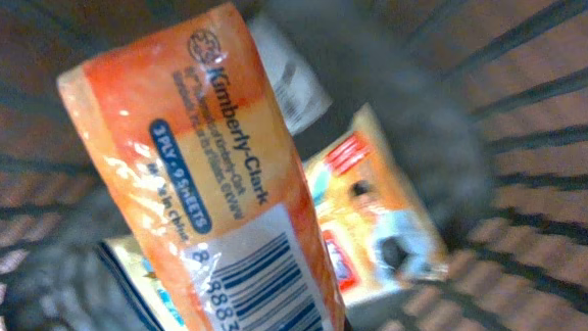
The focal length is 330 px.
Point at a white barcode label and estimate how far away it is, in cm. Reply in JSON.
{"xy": [257, 289], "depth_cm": 6.4}
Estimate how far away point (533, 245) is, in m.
0.20
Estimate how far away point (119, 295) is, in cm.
25.9
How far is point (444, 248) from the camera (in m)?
0.25
